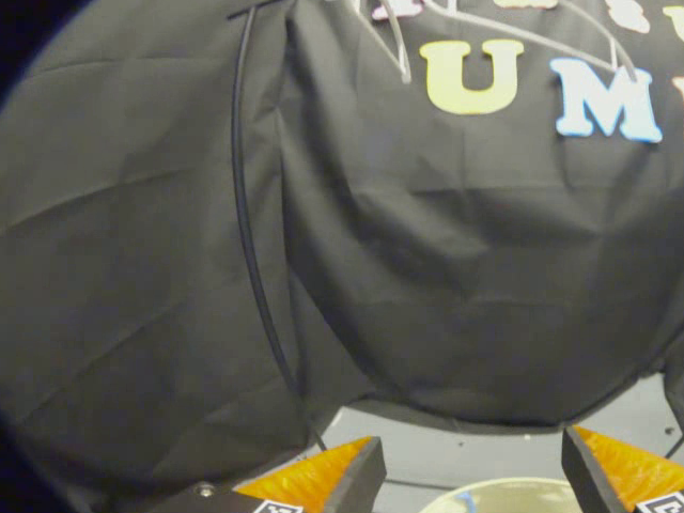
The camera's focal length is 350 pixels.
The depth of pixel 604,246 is 0.720 m.
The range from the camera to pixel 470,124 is 0.848 m.
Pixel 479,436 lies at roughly 0.947 m from the camera.
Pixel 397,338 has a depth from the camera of 1.084 m.
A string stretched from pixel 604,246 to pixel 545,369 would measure 0.502 m.
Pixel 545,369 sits 0.903 m from the camera.
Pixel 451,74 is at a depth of 0.885 m.
